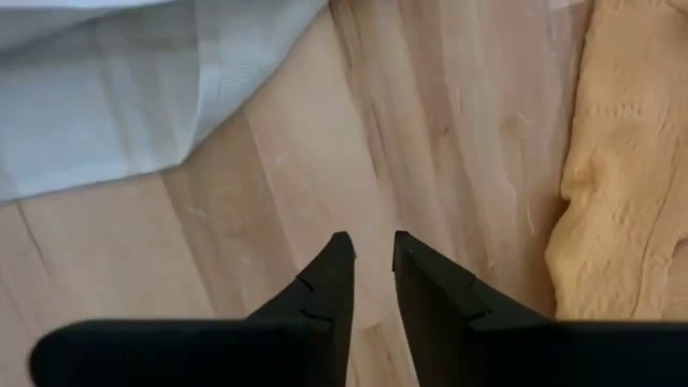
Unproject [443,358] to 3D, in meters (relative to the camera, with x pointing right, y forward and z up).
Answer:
(0.021, 0.071, -0.034)

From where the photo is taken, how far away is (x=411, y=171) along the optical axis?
183mm

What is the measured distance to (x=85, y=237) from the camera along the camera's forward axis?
5.75 inches

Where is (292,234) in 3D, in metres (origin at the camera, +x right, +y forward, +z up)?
(-0.023, 0.170, -0.021)

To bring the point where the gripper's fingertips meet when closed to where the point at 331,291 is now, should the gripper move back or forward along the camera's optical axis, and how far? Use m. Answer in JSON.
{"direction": "back", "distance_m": 0.042}

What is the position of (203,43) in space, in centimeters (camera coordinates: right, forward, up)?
(-5.9, 14.8, 6.5)

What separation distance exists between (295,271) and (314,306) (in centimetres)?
11.4

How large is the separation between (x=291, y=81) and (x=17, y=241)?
132 mm

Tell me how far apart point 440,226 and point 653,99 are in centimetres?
16.2

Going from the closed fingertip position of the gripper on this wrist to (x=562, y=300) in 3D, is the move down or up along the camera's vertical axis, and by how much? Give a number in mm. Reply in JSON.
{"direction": "down", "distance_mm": 41}

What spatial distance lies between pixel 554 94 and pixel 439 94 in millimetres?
77

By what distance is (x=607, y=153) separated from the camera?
8.13 inches

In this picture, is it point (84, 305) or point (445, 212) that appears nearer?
point (84, 305)

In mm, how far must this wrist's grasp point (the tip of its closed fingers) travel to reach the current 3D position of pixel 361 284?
79

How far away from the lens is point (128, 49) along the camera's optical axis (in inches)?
5.55

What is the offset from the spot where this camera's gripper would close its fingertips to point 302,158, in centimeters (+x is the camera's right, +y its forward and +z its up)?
(-2.9, 5.8, 3.5)

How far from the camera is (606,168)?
0.670 ft

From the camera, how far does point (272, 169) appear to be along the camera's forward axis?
0.537 ft

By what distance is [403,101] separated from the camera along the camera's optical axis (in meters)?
0.177

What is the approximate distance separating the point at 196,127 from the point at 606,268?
23.2cm

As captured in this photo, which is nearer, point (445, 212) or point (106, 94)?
point (106, 94)

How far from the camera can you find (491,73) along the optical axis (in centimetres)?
18.9

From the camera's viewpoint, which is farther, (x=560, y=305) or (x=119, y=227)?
(x=560, y=305)

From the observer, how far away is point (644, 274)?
18.7cm

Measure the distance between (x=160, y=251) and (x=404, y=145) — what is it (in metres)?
0.128
